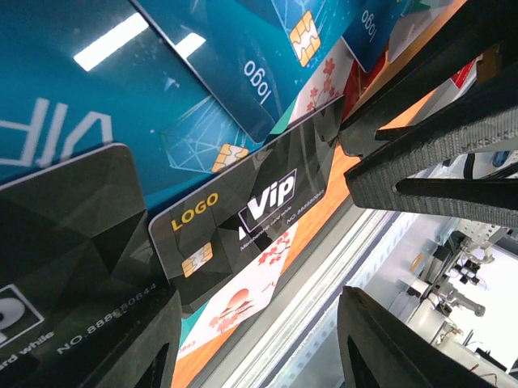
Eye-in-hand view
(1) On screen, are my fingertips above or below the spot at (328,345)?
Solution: Above
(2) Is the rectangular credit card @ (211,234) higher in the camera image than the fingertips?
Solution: Yes
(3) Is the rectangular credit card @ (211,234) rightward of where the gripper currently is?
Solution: No
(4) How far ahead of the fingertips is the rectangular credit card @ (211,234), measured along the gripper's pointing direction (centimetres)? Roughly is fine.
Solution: 1cm
